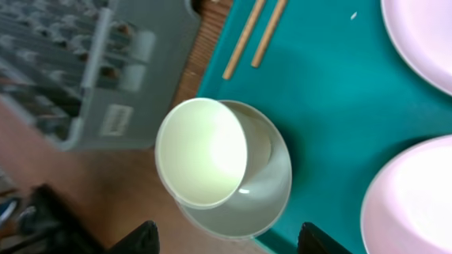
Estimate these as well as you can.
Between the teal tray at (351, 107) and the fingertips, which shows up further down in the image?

the fingertips

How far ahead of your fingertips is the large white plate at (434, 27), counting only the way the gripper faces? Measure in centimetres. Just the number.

13.2

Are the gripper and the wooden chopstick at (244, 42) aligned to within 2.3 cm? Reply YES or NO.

NO

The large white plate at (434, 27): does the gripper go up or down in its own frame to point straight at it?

up

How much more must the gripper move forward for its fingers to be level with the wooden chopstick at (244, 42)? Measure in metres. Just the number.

0.200

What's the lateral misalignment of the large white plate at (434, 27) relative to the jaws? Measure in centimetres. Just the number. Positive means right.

15.0

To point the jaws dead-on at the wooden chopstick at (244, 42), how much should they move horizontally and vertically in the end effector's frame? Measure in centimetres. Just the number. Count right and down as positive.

[1.5, -5.5]

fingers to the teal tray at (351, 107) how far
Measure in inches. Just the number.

6.9

